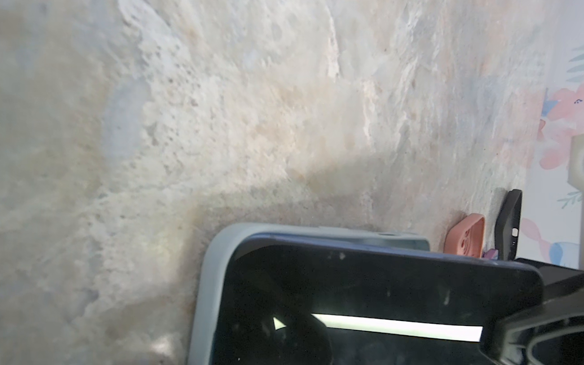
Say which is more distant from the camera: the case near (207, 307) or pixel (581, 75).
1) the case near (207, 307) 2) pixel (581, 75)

2)

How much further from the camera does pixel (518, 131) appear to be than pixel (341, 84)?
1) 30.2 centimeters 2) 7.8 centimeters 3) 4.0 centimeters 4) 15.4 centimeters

1)

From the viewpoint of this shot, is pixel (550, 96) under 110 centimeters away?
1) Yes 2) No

1)

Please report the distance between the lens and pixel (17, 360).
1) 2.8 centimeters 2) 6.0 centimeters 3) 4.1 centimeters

2)

